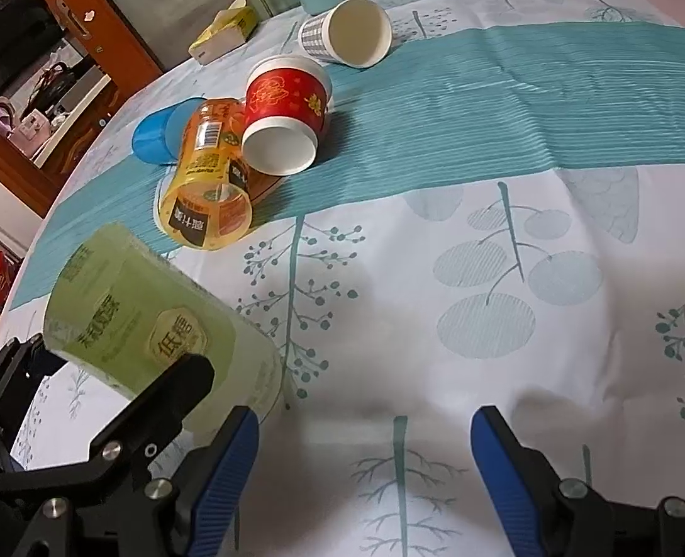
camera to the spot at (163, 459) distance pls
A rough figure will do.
Around 19 centimeters.
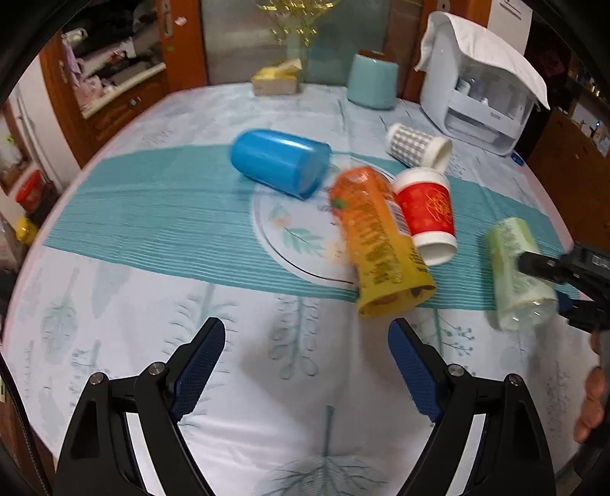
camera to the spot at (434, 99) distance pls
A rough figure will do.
Around 37 centimeters.
